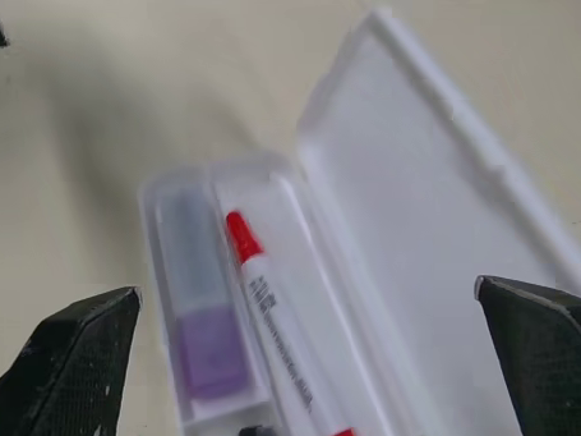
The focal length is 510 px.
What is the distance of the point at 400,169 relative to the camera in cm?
21.9

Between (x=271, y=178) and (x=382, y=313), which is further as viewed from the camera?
(x=271, y=178)

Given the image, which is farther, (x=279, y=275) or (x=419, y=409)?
(x=279, y=275)

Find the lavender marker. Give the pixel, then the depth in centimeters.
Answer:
(199, 308), 22.2 centimeters

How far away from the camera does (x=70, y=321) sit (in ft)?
0.246

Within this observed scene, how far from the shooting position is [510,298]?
0.307 ft

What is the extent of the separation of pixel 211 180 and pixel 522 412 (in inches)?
8.91

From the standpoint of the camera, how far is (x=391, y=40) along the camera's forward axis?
0.229 metres

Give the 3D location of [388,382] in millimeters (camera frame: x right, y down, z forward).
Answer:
(42, 70, 212)

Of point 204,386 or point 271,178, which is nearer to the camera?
point 204,386

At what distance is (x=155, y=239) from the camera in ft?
0.872

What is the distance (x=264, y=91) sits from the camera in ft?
1.114

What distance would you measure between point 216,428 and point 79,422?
0.149m

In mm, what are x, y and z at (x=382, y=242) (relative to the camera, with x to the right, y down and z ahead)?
(41, 11, 228)

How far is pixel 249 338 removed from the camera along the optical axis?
0.734 ft

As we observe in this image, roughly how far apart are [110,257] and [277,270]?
0.293ft

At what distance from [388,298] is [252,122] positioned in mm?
154

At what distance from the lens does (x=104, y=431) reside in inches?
3.11
